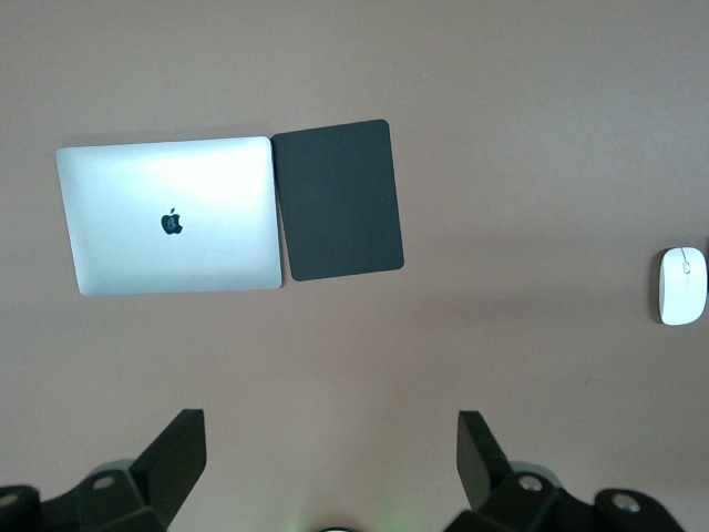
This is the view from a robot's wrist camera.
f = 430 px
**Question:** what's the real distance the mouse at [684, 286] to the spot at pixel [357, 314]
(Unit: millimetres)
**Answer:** 458

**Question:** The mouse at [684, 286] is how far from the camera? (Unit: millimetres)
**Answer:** 591

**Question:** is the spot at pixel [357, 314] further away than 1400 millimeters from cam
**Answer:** no

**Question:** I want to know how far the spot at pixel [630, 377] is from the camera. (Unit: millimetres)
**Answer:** 641

